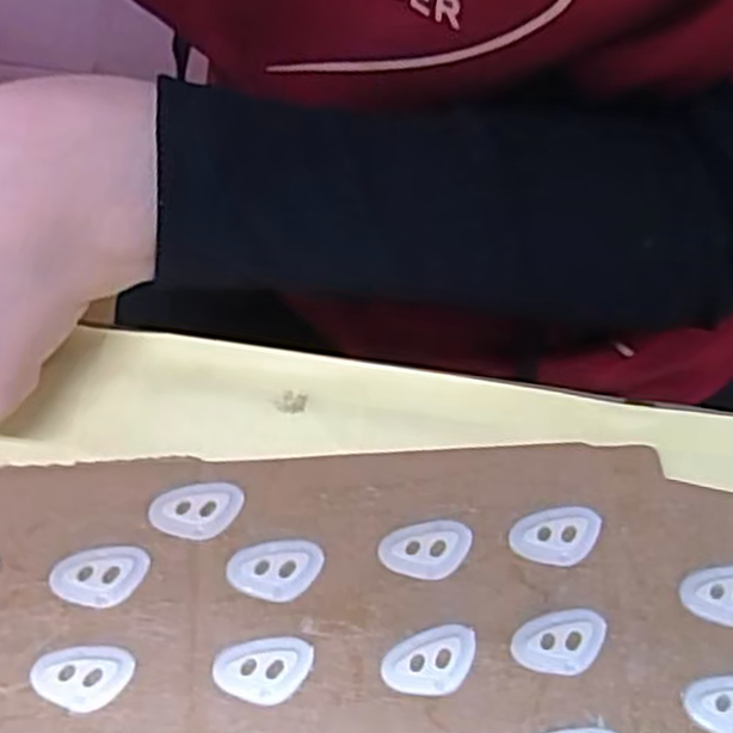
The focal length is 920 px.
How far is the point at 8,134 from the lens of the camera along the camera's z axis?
0.792 feet

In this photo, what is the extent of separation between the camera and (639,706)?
235mm

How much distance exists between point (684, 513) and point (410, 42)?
0.162m

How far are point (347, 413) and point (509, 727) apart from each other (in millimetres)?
104

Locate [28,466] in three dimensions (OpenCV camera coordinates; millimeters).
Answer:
(-100, 31, 280)

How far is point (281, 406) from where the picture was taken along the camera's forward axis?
286mm

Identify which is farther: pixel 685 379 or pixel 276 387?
pixel 685 379

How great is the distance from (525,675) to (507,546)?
0.037 m

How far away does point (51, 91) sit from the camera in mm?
245

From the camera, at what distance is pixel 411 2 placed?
271mm

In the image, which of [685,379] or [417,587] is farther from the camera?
[685,379]

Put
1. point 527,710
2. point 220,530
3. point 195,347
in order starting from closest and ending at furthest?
point 527,710 < point 220,530 < point 195,347

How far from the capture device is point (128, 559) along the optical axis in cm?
26.0

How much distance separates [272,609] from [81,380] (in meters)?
0.095

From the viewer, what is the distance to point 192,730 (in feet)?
0.785

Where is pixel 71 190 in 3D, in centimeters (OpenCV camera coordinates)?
(-7.4, -4.4, 24.5)

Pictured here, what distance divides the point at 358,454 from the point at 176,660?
0.078 m

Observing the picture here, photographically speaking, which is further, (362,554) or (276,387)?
(276,387)

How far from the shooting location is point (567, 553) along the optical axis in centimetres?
25.5

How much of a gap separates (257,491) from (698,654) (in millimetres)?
134

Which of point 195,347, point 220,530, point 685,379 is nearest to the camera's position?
point 220,530

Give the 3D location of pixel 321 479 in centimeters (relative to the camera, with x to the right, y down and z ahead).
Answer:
(-1.3, 3.4, 27.2)

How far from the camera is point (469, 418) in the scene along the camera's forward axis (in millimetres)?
281
